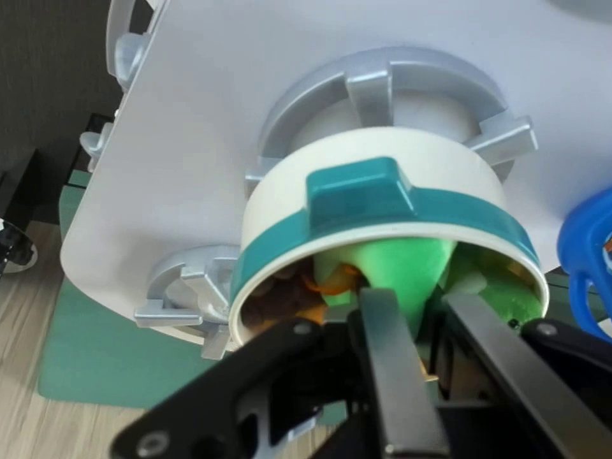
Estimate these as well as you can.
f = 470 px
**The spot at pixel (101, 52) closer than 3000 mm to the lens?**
Yes

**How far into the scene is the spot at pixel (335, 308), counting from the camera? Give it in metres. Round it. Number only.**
0.14

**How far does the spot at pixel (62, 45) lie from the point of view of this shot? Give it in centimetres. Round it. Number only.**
144

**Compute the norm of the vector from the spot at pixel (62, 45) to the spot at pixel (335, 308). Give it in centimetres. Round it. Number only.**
161

